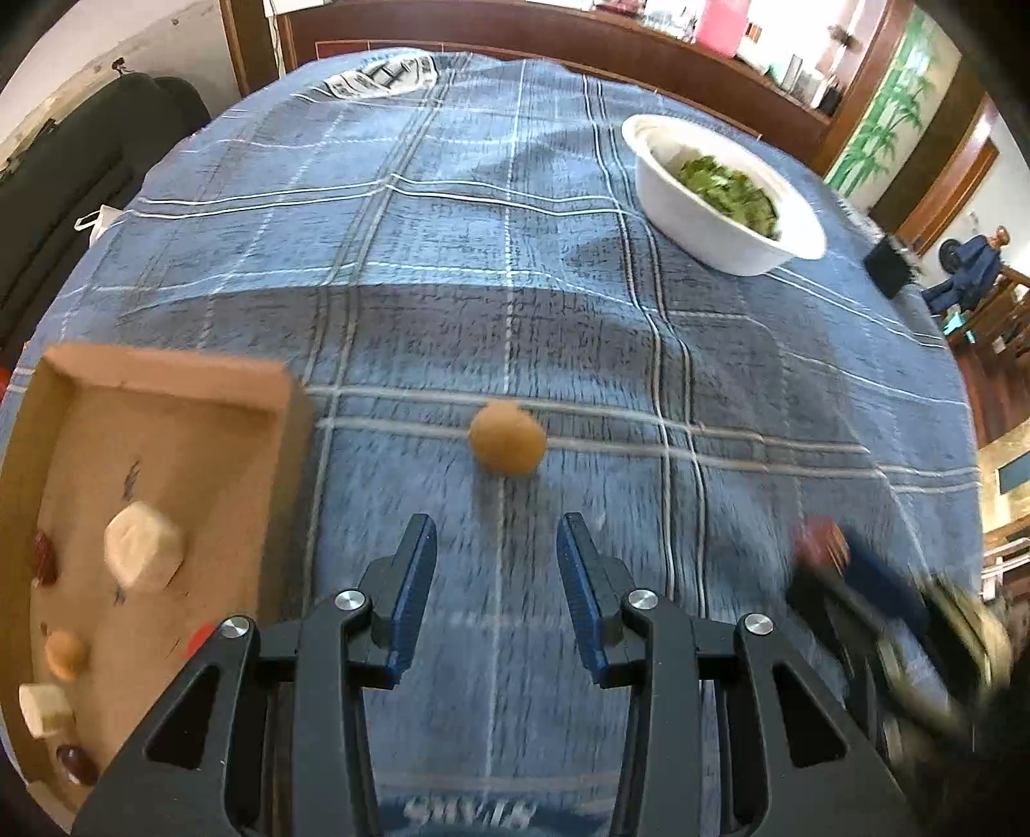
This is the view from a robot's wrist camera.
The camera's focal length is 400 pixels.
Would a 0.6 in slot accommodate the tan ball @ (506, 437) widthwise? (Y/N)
N
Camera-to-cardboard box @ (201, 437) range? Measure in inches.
Around 5.6 in
